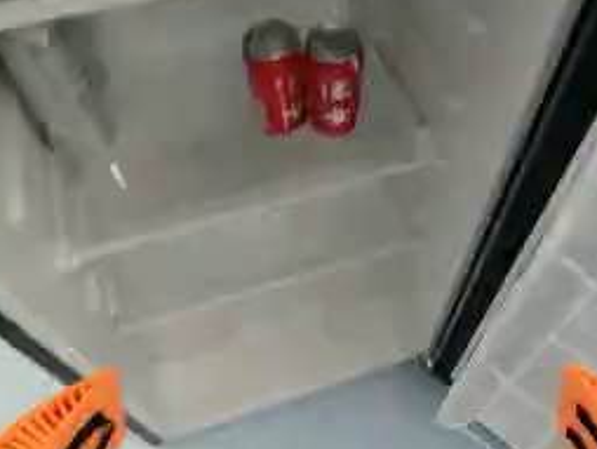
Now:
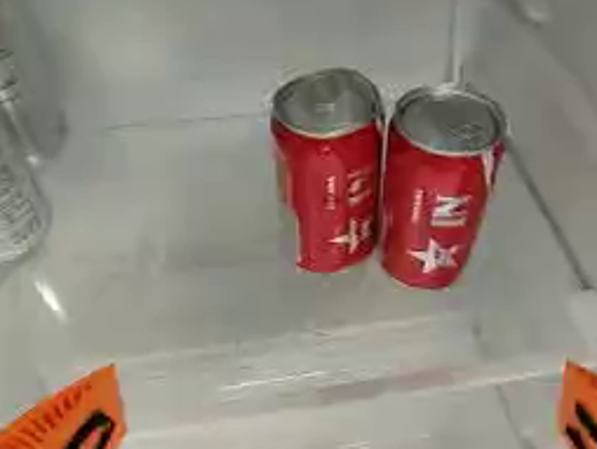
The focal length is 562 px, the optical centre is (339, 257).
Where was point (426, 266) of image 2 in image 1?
[334, 122]
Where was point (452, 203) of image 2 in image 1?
[341, 85]
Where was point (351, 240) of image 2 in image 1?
[293, 114]
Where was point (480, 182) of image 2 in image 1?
[353, 72]
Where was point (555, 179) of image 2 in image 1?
[403, 66]
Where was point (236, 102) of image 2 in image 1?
[205, 36]
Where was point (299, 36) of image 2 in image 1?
out of view
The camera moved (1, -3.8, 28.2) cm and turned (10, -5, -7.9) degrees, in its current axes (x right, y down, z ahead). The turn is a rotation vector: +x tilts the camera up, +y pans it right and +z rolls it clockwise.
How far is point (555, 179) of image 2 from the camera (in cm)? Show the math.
Same point in image 1: (403, 66)
Lens distortion: small
Corrected for the turn = (403, 66) rotated by (-10, 5, 7.9) degrees = (468, 181)
Shift in x = 468 - 555 = -87 px
Pixels from centre = 468 - 339 = 129 px
Depth = (focal length * move right - pixels from centre * move ahead) / shift = (562 * 1 - 129 * 28.2) / (-87) = (562 - 3637.8) / (-87) = -3075.8 / (-87) = 35.4 cm
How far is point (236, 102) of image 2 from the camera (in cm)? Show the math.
Same point in image 1: (205, 36)
Lens distortion: small
Corrected for the turn = (205, 36) rotated by (-10, 5, 7.9) degrees = (284, 133)
Shift in x = 284 - 236 = 48 px
Pixels from centre = 284 - 339 = -55 px
Depth = (focal length * move right - pixels from centre * move ahead) / shift = (562 * 1 - (-55) * 28.2) / 48 = (562 - (-1551)) / 48 = 2113 / 48 = 44.0 cm
